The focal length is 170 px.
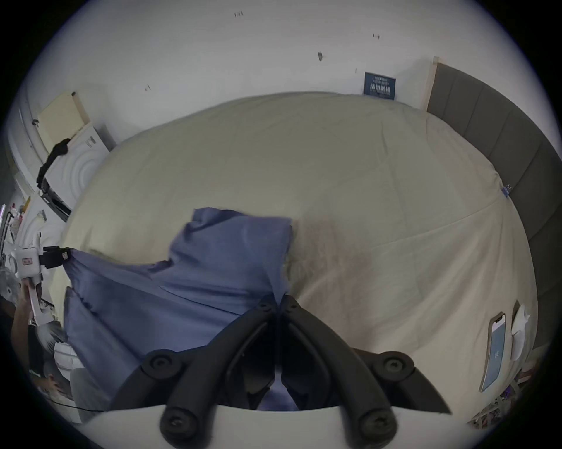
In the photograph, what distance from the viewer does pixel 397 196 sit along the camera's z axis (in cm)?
22.2

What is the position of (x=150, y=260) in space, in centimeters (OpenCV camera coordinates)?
(-21.1, 5.9, 21.2)

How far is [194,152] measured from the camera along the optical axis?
0.365 m

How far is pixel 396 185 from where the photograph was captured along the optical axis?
0.765 ft

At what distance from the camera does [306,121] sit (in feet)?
1.262

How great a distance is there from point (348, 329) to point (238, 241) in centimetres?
16.0

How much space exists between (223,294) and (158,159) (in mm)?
479

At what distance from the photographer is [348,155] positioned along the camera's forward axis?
0.284 meters

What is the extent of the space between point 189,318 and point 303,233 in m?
0.179

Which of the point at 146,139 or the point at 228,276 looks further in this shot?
the point at 146,139

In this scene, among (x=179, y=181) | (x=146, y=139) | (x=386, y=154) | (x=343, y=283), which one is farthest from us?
(x=146, y=139)

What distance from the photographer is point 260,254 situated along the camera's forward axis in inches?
7.19

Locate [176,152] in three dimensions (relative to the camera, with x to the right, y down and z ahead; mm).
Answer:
(-304, -211, 392)

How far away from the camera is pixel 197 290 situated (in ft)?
0.565

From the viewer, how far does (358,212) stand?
0.711 feet

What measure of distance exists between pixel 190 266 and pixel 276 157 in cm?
23.9

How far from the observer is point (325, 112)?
16.38 inches

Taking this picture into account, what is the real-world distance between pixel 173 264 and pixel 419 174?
44.4 centimetres

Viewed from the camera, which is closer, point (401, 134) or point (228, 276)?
point (228, 276)

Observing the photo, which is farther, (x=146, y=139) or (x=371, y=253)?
(x=146, y=139)

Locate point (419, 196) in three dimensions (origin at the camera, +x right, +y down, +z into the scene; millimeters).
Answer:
(235, -49, 216)

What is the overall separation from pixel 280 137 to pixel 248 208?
8.21 inches

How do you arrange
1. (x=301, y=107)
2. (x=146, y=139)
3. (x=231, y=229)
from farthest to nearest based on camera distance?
(x=146, y=139) > (x=301, y=107) > (x=231, y=229)
